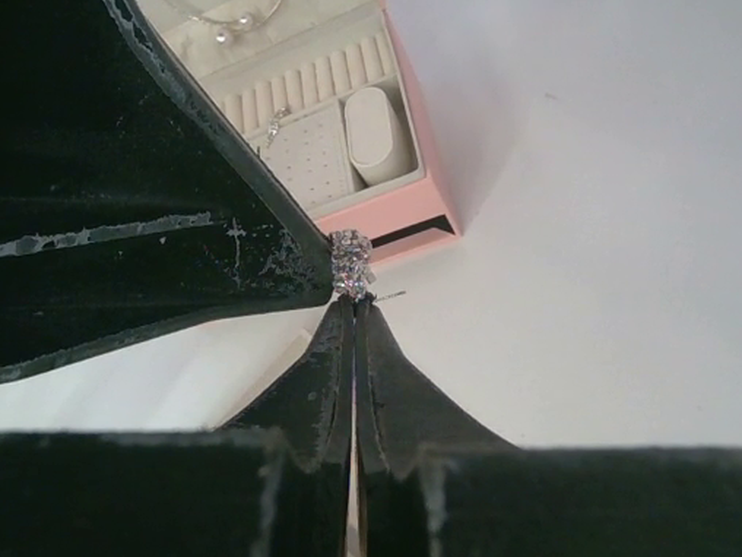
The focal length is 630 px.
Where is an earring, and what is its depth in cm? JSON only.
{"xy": [351, 265], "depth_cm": 14.0}
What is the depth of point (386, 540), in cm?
4.9
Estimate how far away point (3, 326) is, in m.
0.101
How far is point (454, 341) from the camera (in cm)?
42.8
